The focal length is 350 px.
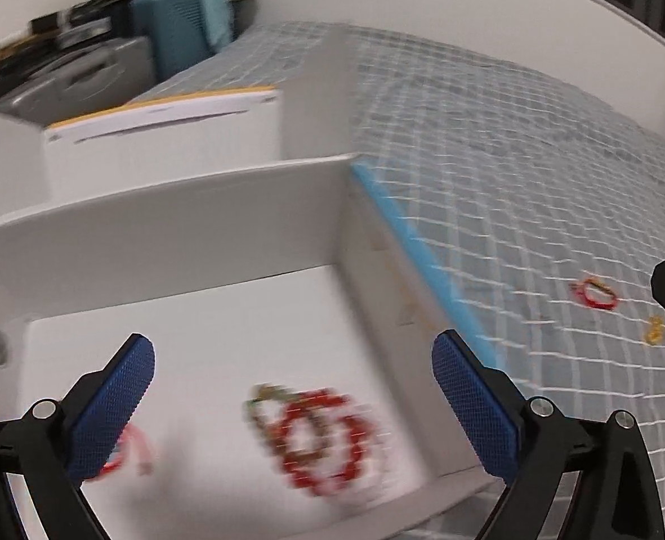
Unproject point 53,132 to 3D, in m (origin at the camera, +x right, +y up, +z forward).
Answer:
(-0.376, 0.183, 0.329)

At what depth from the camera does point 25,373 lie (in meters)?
0.21

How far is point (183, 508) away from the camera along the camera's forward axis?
183 mm

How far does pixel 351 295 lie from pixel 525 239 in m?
0.26

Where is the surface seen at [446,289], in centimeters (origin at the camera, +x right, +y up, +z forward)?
(6.4, -1.2, 18.8)

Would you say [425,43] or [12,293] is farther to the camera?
[425,43]

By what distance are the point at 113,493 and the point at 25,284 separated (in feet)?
0.64

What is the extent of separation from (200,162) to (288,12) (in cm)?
96.0

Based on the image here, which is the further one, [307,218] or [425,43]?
[425,43]

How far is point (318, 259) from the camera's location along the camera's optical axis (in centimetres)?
33.1

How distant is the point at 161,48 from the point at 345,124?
2.627 ft

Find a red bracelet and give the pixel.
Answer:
(594, 293)

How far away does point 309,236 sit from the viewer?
0.30 metres

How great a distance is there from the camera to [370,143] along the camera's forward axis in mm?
553

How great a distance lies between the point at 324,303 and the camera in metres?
0.31

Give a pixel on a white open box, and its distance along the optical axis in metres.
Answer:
(160,223), 0.235 metres

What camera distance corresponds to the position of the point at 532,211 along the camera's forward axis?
0.47 metres

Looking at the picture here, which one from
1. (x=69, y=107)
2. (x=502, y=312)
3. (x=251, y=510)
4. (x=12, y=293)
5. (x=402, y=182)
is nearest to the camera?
(x=251, y=510)

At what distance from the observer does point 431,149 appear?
0.57 meters
